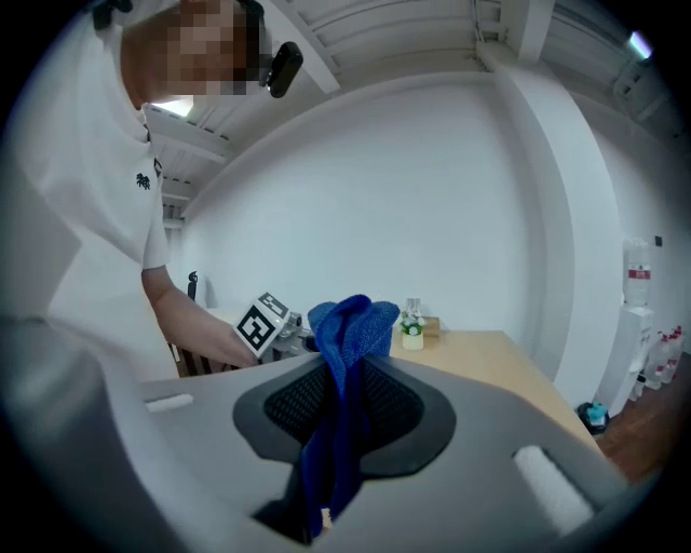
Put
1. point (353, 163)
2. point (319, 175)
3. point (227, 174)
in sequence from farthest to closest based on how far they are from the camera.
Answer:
point (227, 174)
point (319, 175)
point (353, 163)

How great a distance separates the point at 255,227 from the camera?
1534 mm

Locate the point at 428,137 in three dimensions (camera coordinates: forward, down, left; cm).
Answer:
(84.7, -92.0, -55.0)

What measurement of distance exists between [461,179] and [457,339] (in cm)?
94.2

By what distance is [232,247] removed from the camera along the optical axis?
1729mm

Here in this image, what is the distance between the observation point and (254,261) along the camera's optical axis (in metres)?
1.556

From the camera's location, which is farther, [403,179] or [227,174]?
[227,174]

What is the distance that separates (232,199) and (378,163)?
1829 mm

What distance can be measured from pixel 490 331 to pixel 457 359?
1.426 feet

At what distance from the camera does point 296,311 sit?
1.353 metres

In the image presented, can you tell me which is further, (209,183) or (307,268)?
(209,183)

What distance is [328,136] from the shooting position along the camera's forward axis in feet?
3.749

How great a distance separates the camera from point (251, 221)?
5.130 feet

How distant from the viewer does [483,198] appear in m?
0.759

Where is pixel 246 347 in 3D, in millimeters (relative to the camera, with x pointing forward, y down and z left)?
(233, 122, 166)

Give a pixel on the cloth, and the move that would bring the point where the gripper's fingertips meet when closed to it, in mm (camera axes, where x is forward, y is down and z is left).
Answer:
(347, 355), offset (-10, -1, -7)

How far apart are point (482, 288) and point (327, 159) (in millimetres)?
1435

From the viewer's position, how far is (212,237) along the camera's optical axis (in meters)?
1.975
